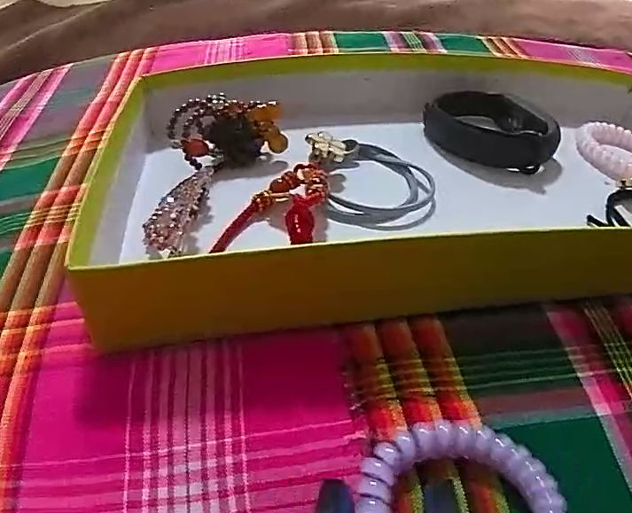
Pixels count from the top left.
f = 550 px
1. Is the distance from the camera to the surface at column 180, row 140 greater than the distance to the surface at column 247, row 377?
yes
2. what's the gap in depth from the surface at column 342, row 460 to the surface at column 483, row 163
102mm
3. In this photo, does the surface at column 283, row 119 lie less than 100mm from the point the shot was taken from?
no
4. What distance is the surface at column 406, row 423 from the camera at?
138mm
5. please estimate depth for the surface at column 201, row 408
144mm
